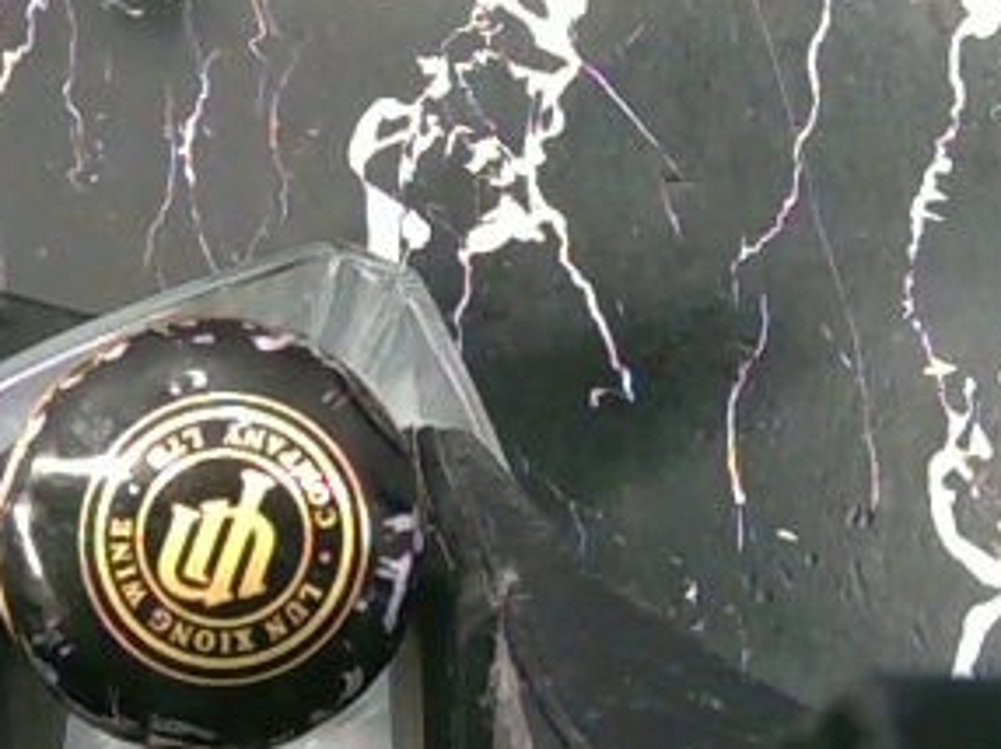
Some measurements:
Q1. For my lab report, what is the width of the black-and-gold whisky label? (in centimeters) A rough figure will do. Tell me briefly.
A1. The real width of the black-and-gold whisky label is roughly 2 cm.

